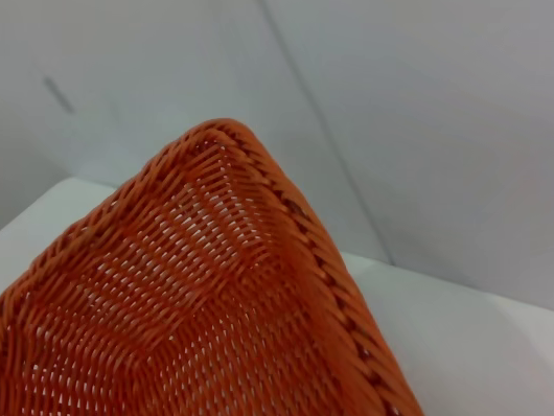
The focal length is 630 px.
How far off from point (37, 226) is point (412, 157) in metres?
0.58

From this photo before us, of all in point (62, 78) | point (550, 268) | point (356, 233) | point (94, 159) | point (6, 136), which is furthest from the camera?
point (6, 136)

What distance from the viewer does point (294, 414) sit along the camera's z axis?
1.277ft

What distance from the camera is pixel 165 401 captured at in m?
0.45

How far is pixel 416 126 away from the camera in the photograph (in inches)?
13.13

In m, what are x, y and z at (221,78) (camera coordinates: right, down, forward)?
(-0.038, -0.087, 0.425)

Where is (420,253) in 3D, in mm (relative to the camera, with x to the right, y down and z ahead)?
(95, 30, 420)

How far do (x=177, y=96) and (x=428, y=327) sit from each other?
0.25m

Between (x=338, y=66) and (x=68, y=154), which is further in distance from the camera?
(x=68, y=154)

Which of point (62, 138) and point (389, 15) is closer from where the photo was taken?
point (389, 15)

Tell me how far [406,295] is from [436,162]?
0.404 ft

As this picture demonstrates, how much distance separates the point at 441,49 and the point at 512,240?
0.12 meters

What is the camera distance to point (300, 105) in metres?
0.39

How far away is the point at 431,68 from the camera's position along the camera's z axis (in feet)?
0.98

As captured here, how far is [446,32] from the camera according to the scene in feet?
0.91

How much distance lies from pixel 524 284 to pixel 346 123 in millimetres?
140

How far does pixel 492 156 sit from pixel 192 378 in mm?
259

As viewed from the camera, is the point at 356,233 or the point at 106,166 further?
the point at 106,166

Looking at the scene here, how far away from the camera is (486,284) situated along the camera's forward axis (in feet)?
1.31

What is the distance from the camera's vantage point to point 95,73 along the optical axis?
55.2 cm

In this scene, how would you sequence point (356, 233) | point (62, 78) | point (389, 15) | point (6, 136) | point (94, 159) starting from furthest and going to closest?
point (6, 136), point (94, 159), point (62, 78), point (356, 233), point (389, 15)

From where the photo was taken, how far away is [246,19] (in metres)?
0.36

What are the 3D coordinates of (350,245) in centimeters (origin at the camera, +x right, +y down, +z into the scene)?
(5.5, 2.8, 47.6)
